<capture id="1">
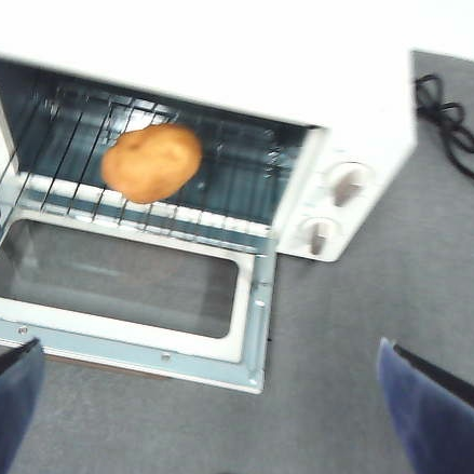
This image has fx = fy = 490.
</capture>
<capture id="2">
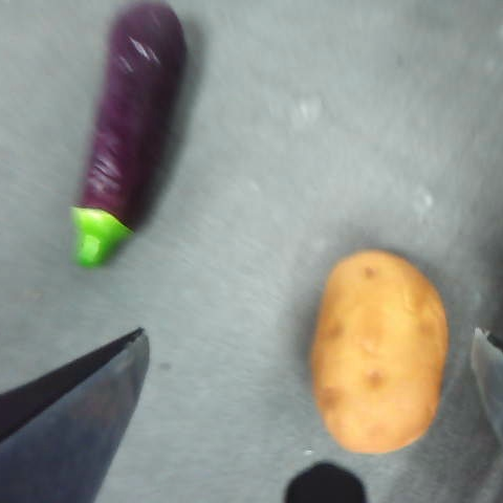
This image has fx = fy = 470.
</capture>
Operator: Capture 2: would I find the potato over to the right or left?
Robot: Right.
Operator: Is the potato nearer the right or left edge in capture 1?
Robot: Left.
